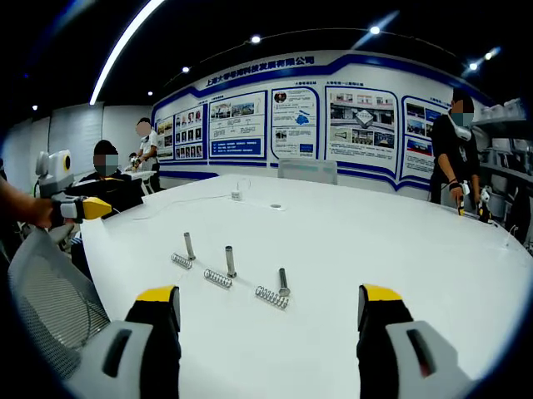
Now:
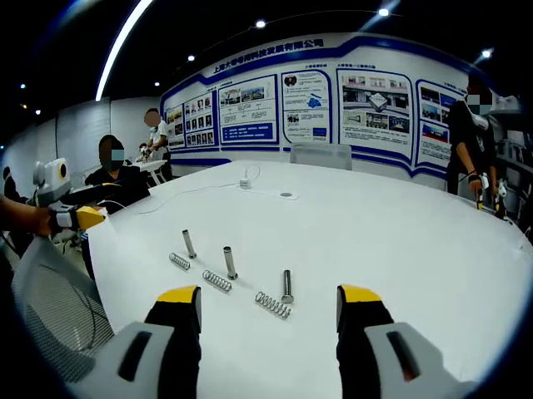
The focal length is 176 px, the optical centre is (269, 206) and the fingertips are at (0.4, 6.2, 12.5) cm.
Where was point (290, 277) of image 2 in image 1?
[285, 274]
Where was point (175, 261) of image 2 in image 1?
[177, 261]
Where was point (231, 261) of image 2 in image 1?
[232, 260]
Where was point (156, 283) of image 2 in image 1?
[156, 281]
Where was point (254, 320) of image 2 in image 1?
[254, 312]
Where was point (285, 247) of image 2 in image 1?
[278, 251]
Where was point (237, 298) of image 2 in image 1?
[237, 294]
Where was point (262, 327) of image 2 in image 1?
[263, 317]
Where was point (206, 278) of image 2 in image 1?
[207, 276]
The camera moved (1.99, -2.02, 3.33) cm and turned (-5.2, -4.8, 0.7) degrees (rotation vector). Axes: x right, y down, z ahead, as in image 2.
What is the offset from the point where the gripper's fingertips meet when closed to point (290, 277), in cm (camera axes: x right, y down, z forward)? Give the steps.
Same point in image 1: (285, 274)
Lens distortion: small
Corrected for the turn = (285, 274) rotated by (5.2, 4.8, -0.7) degrees = (300, 257)
Disparity in y = 257 - 277 = -20 px
Pixels from centre = 257 - 206 = 51 px
Depth = (focal length * move down - pixels from centre * move ahead) / disparity = (176 * (-2.02) - 51 * 3.33) / (-20) = (-355.52 - 169.83) / (-20) = -525.35 / (-20) = 26.3 cm
Right of the camera: about 3.4 cm
Down from the camera: about 11.4 cm
Offset = (right, down, depth) - fingertips = (3.4, 11.4, 26.3) - (0.4, 6.2, 12.5) = (3.0, 5.2, 13.8) cm
Would closing now pinch that exact spot? no
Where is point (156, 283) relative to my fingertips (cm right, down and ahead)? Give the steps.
Same point in image 1: (156, 281)
Lens distortion: too large to triangulate
Estimated depth: about 22.9 cm
Right of the camera: about -19.0 cm
Down from the camera: about 13.1 cm
Offset = (right, down, depth) - fingertips = (-19.0, 13.1, 22.9) - (0.4, 6.2, 12.5) = (-19.4, 6.9, 10.4) cm
Would closing now pinch that exact spot? no
